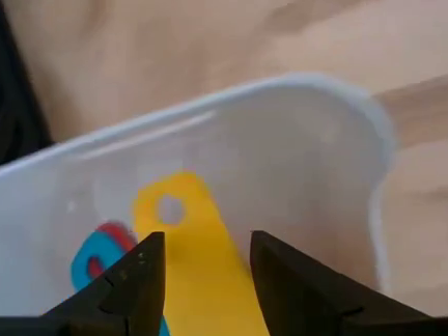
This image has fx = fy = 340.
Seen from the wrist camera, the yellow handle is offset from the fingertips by 0.1 inches to the left.
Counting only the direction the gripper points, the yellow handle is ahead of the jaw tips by 0.3 inches.
